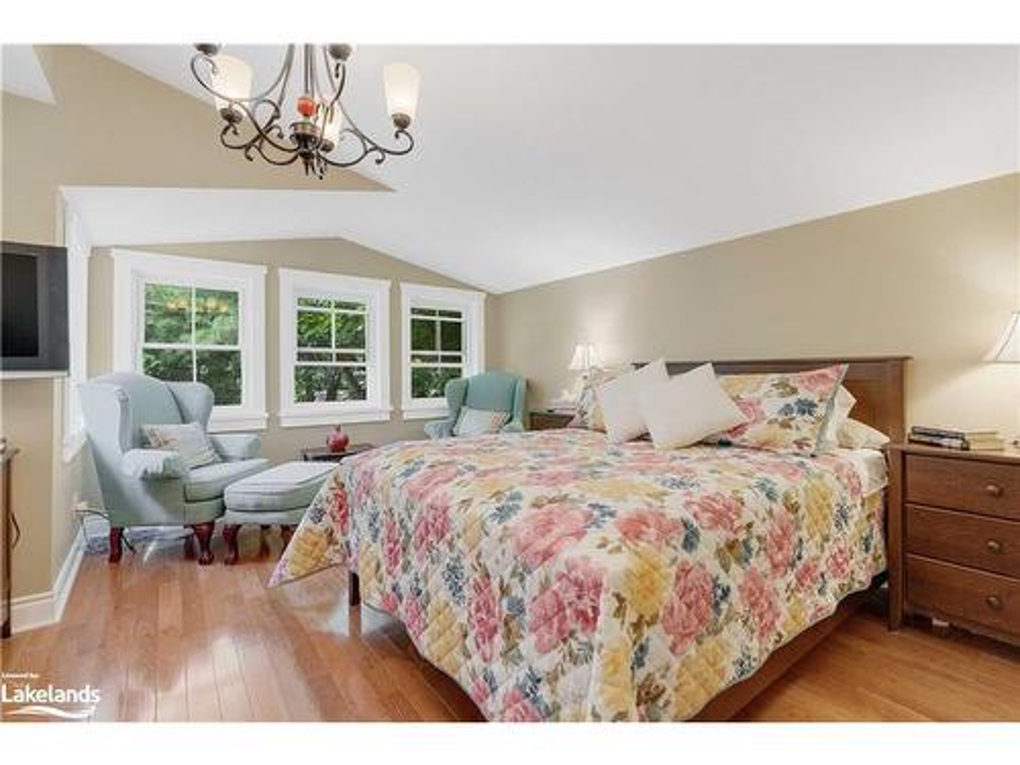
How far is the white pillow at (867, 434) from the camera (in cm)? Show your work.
Endpoints: (840, 429), (882, 449)
Actual size ≈ 22.3 cm
Size in the image = sqrt((882 - 840)^2 + (449 - 429)^2) = 47 px
Focal length ≈ 490 px
Depth = focal length * actual size / size in the image = 490 * 22.3 / 47 = 232.5 cm
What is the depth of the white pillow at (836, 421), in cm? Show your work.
Endpoints: (846, 388), (826, 450)
Actual size ≈ 29.8 cm
Size in the image = sqrt((846 - 826)^2 + (450 - 388)^2) = 65 px
Depth = focal length * actual size / size in the image = 490 * 29.8 / 65 = 224.6 cm
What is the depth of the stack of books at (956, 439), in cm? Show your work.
Endpoints: (908, 436), (1004, 442)
Actual size ≈ 38.1 cm
Size in the image = sqrt((1004 - 908)^2 + (442 - 436)^2) = 96 px
Depth = focal length * actual size / size in the image = 490 * 38.1 / 96 = 194.5 cm
